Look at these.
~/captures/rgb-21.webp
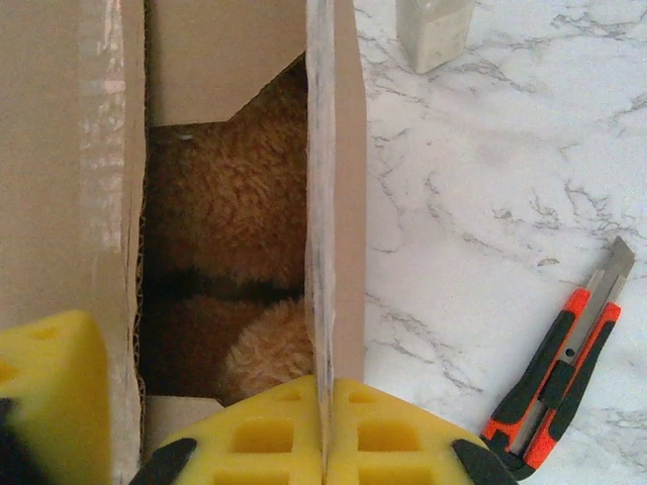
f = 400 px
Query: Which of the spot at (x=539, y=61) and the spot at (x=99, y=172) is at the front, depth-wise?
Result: the spot at (x=99, y=172)
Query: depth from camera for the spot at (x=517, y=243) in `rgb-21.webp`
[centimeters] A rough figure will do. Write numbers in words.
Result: thirty centimetres
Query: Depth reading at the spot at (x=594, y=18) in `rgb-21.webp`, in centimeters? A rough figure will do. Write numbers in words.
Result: thirty-one centimetres
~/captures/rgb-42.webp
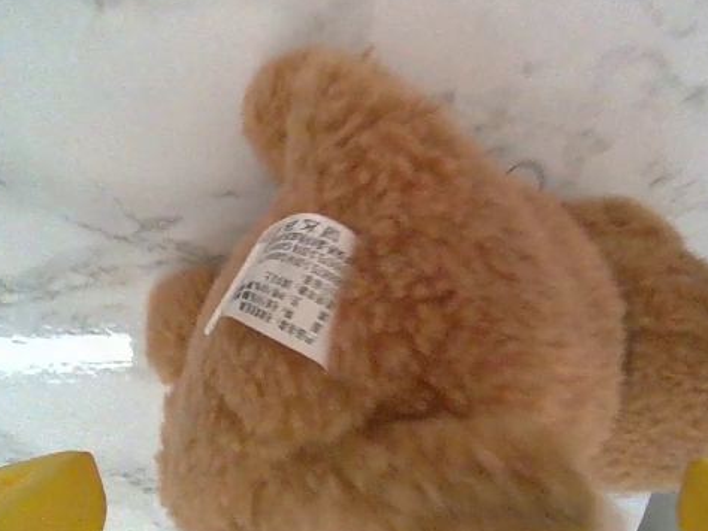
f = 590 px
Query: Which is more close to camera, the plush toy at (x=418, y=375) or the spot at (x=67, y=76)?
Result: the plush toy at (x=418, y=375)
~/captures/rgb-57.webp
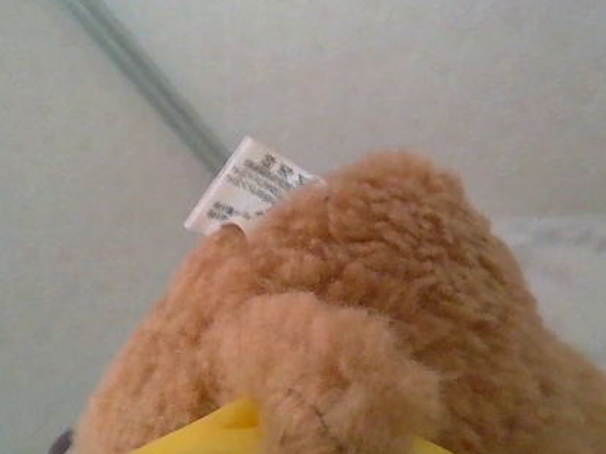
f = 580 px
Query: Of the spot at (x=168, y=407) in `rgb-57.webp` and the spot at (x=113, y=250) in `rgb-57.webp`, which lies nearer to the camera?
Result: the spot at (x=168, y=407) in `rgb-57.webp`
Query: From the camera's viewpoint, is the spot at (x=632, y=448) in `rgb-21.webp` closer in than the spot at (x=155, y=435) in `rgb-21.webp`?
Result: no
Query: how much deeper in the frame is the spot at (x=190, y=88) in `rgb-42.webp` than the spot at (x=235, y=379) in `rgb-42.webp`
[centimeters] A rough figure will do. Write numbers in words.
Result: seven centimetres
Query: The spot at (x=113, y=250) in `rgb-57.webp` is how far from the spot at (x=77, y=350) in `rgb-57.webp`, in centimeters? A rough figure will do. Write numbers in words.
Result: fifteen centimetres
